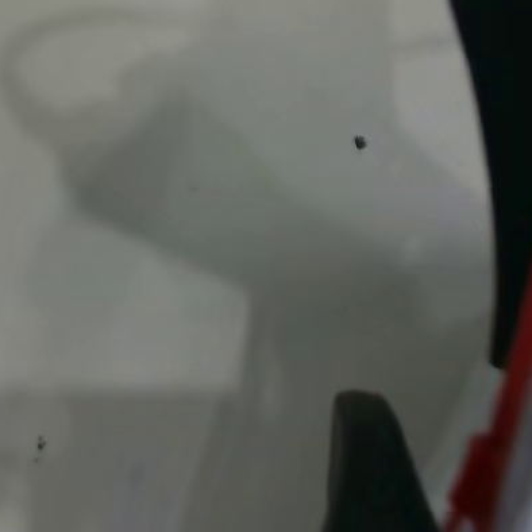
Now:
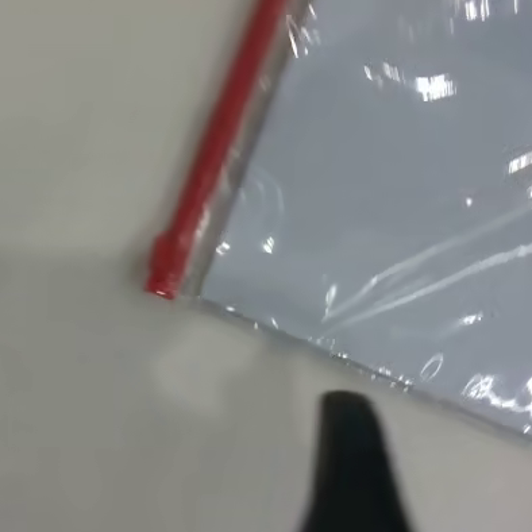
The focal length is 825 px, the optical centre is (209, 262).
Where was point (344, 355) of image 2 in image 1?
out of view
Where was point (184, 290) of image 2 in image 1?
out of view
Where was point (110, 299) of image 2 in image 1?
out of view
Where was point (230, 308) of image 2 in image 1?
out of view
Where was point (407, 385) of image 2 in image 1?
out of view
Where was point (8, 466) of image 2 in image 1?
out of view
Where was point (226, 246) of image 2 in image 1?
out of view
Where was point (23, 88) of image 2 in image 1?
out of view
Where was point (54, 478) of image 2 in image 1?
out of view
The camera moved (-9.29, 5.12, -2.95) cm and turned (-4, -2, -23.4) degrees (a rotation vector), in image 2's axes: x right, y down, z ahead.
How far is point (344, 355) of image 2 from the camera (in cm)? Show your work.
In image 1: out of view, so can't triangulate
Depth: about 28.1 cm
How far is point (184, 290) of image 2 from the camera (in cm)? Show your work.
In image 1: out of view, so can't triangulate
Depth: about 27.3 cm
